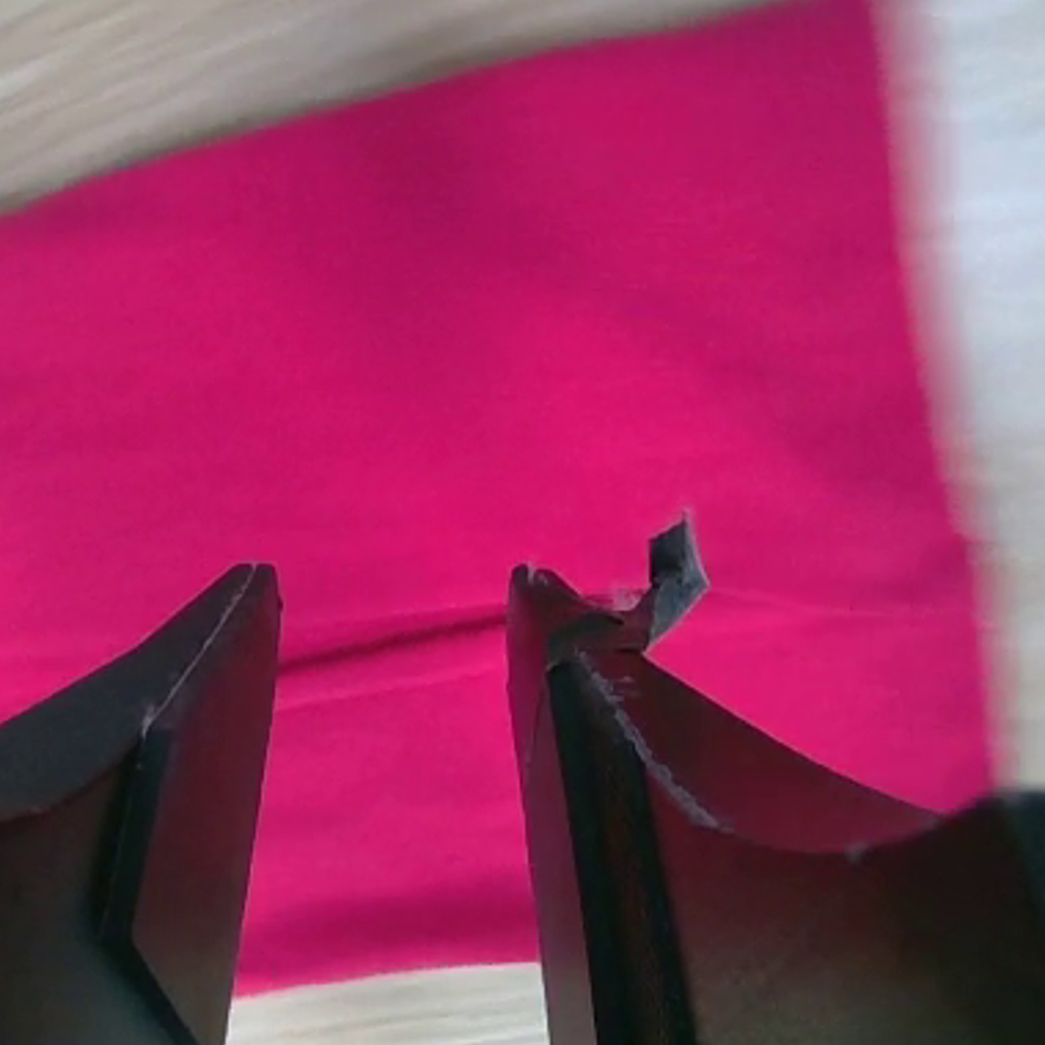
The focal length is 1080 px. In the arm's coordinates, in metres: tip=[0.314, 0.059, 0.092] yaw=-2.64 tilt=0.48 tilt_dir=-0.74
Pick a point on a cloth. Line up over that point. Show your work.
Cloth: pixel (394, 347)
Where the gripper would land: (459, 386)
Gap right in the image ≈ -0.014 m
Gap up in the image ≈ 0.008 m
Image right, in the arm's axes = (cos(yaw), sin(yaw)) = (cos(-2.64), sin(-2.64)) = (-0.877, -0.481)
Image up, in the arm's axes = (-sin(yaw), cos(yaw)) = (0.481, -0.877)
Move = gap right × image right + gap up × image up = -0.014 × (-0.877, -0.481) + 0.008 × (0.481, -0.877) = (0.016, 0.000) m
New position = tip + move = (0.314, 0.059) + (0.016, 0.000) = (0.330, 0.059) m
Distance to move = √(0.016² + 0.000²) = 0.016 m
Lined up before the move (within 0.02 m)? 0.016 < 0.02, so yes
